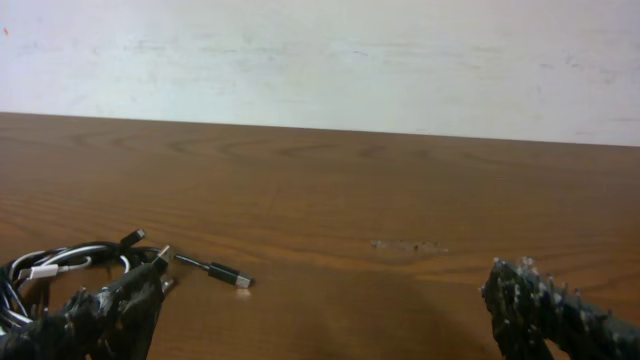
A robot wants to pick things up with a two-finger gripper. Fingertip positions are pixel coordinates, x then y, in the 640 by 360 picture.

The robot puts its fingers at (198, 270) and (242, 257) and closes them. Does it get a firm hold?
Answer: No

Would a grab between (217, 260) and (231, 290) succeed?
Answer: No

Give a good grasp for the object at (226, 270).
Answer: [[216, 287], [234, 263]]

